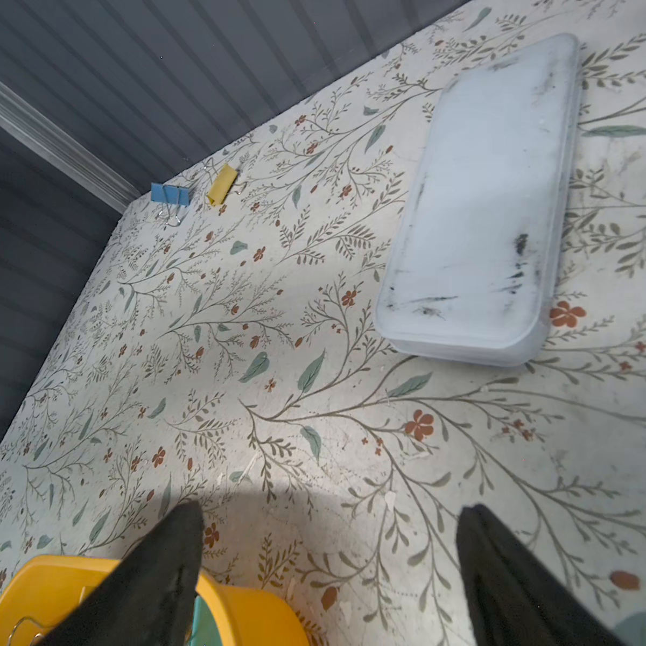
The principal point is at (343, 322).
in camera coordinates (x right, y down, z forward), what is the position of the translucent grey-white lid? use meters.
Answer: (0.081, -0.052, 0.197)
